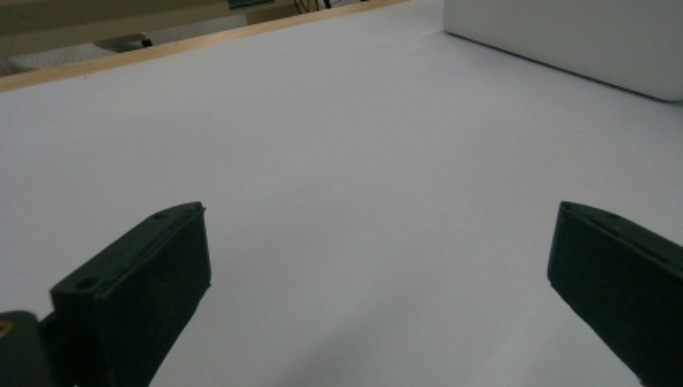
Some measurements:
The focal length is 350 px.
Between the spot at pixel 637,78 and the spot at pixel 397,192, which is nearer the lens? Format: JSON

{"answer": "spot at pixel 397,192"}

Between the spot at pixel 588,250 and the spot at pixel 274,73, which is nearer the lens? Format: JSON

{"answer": "spot at pixel 588,250"}

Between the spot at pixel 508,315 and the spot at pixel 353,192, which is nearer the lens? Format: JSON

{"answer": "spot at pixel 508,315"}

